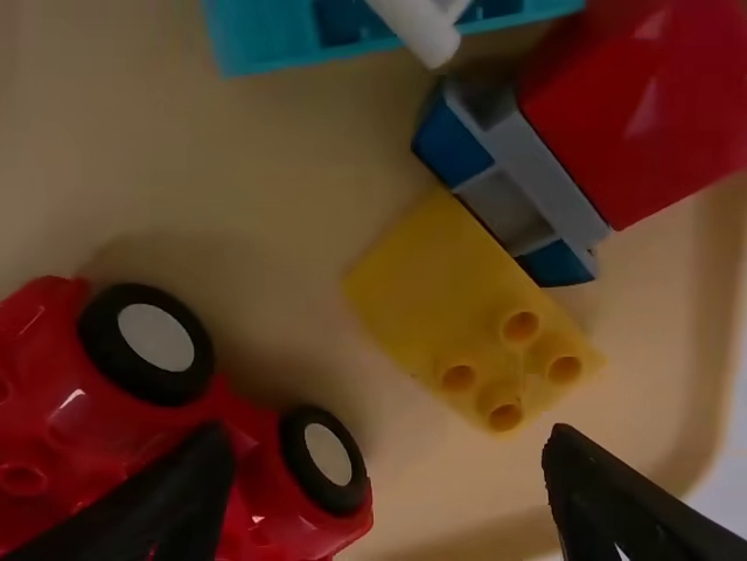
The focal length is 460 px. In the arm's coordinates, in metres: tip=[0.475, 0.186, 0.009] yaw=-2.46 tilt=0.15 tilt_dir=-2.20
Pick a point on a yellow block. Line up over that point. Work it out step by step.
Yellow block: pixel (449, 309)
Spot straight below the gripper: (370, 377)
Gap right in the picture ≈ 0.014 m
Gap up in the picture ≈ 0.027 m
Picture right, in the arm's axes = (cos(yaw), sin(yaw)) = (cos(-2.46), sin(-2.46)) = (-0.777, -0.630)
Picture up, in the arm's axes = (-sin(yaw), cos(yaw)) = (0.630, -0.777)
Move = gap right * picture right + gap up * picture up = 0.014 * (-0.777, -0.630) + 0.027 * (0.630, -0.777) = (0.006, -0.030) m
Target = tip + move = (0.475, 0.186) + (0.006, -0.030) = (0.481, 0.156) m
Distance to move = sqrt(0.006^2 + (-0.030)^2) = 0.031 m
Lined up before moving (within 0.02 m)? 0.031 >= 0.02, so no
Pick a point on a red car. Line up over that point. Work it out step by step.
Red car: pixel (70, 449)
Spot straight below the gripper: (370, 377)
Gap right in the picture ≈ -0.055 m
Gap up in the picture ≈ 0.013 m, after correcting for the viewing angle (in raw pixels, the point is below the landing spot)
Picture right, in the arm's axes = (cos(yaw), sin(yaw)) = (cos(-2.46), sin(-2.46)) = (-0.777, -0.630)
Picture up, in the arm's axes = (-sin(yaw), cos(yaw)) = (0.630, -0.777)
Move = gap right * picture right + gap up * picture up = -0.055 * (-0.777, -0.630) + 0.013 * (0.630, -0.777) = (0.051, 0.025) m
Target = tip + move = (0.475, 0.186) + (0.051, 0.025) = (0.526, 0.211) m
Distance to move = sqrt(0.051^2 + 0.025^2) = 0.057 m
Lined up before moving (within 0.02 m)? 0.057 >= 0.02, so no
